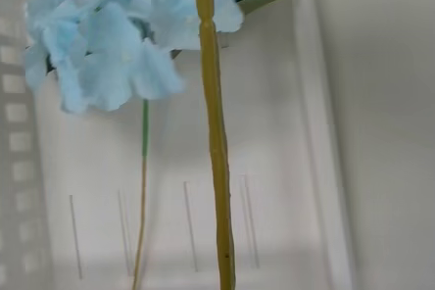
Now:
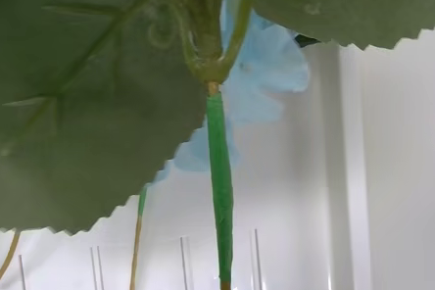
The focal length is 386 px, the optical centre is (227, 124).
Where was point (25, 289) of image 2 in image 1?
[74, 222]
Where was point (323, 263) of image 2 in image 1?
[308, 205]
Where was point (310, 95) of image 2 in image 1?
[285, 55]
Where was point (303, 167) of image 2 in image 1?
[283, 118]
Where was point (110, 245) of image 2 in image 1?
[131, 188]
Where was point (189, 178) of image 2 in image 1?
[188, 132]
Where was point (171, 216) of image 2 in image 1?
[176, 163]
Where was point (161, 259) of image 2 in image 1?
[169, 200]
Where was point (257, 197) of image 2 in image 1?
[244, 146]
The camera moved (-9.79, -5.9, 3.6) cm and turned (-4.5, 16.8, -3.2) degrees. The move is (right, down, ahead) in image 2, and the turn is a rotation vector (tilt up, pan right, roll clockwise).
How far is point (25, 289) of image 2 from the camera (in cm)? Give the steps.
Match in image 1: (74, 222)
Lens distortion: small
With the camera's turn undone = (74, 222) rotated by (4.5, -16.8, 3.2) degrees = (-80, 192)
Disparity in x = -80 - 25 = -105 px
Pixels from centre = -80 - 227 = -307 px
Depth = (focal length · move right - pixels from centre · move ahead) / disparity = (386 · (-9.79) - (-307) · 3.6) / (-105) = (-3778.94 - (-1105.2)) / (-105) = -2673.74 / (-105) = 25.5 cm
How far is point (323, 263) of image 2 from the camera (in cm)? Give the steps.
Match in image 1: (308, 205)
Lens distortion: small
With the camera's turn undone = (308, 205) rotated by (4.5, -16.8, 3.2) degrees = (190, 174)
Disparity in x = 190 - 323 = -133 px
Pixels from centre = 190 - 227 = -37 px
Depth = (focal length · move right - pixels from centre · move ahead) / disparity = (386 · (-9.79) - (-37) · 3.6) / (-133) = (-3778.94 - (-133.2)) / (-133) = -3645.74 / (-133) = 27.4 cm
